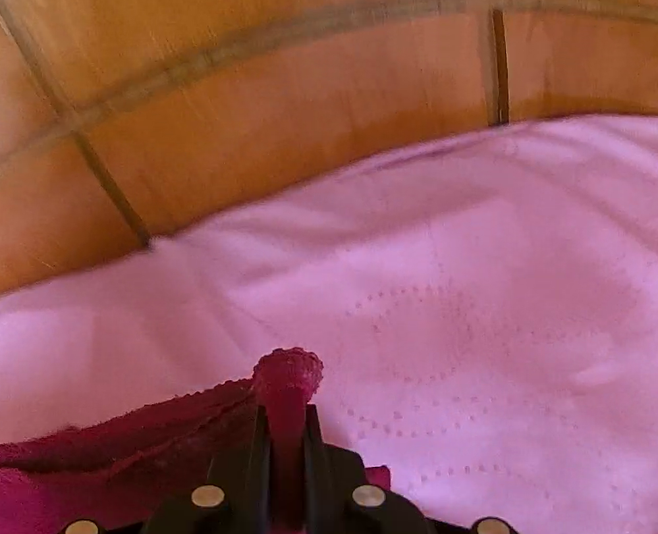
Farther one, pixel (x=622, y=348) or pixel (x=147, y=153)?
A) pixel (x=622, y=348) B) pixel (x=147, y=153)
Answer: B
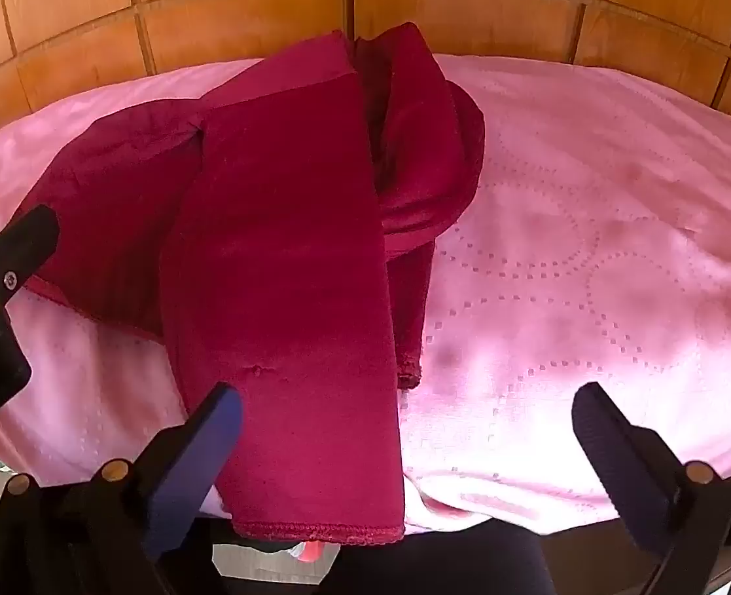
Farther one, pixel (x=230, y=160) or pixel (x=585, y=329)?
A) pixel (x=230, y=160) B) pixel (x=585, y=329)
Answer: A
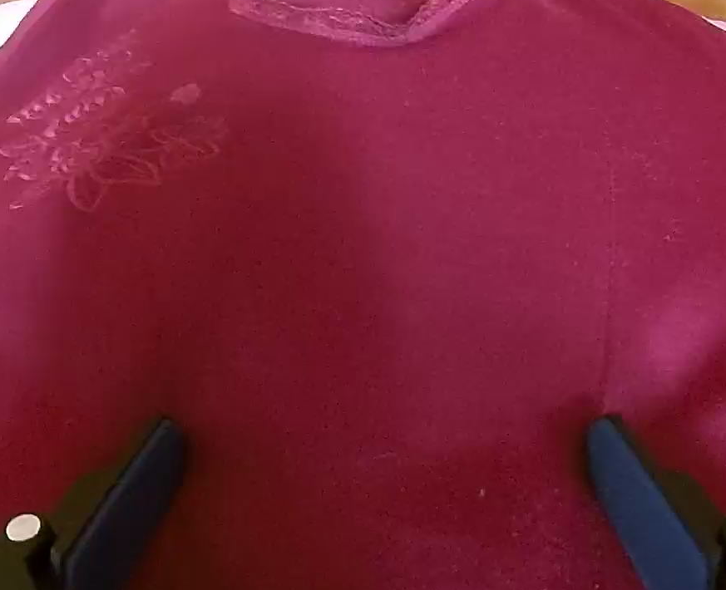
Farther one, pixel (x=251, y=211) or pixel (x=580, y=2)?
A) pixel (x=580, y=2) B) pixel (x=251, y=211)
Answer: A
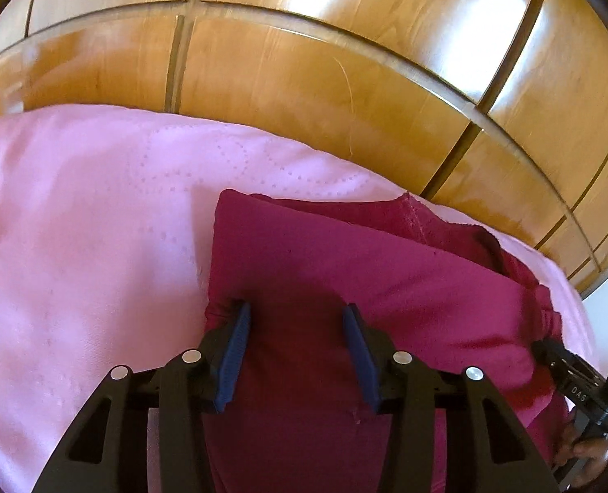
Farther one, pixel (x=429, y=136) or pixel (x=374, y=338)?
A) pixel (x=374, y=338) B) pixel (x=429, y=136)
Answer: B
